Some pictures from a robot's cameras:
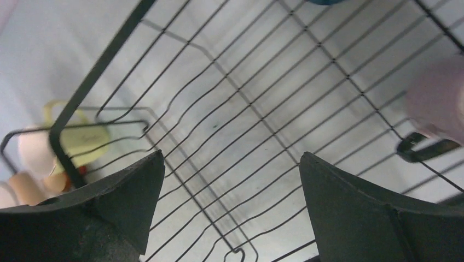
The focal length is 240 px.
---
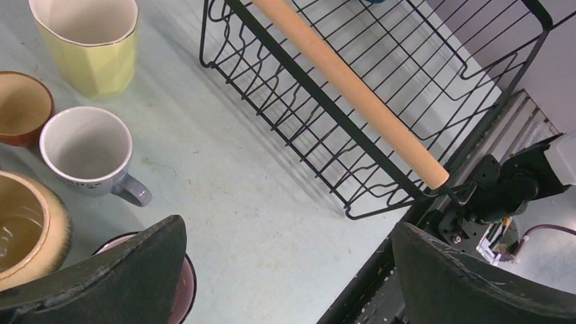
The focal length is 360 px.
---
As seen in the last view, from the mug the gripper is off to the right.
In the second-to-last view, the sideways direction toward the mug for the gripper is right.
